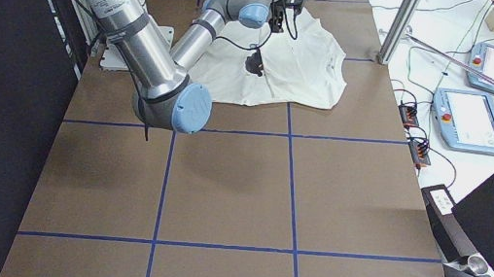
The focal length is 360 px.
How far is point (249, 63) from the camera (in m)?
1.45
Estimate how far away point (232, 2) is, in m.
1.02
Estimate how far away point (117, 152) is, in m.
1.20
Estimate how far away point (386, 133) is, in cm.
124.5
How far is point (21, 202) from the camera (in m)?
1.12
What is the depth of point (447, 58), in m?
1.58
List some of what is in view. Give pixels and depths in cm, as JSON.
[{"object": "silver metal cup", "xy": [475, 264], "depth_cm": 106.6}]
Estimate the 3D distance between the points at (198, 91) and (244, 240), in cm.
47.3
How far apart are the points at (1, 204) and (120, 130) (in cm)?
41.6
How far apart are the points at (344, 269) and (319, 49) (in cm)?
89.7
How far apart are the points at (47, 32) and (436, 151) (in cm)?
143.0
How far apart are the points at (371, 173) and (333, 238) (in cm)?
27.0
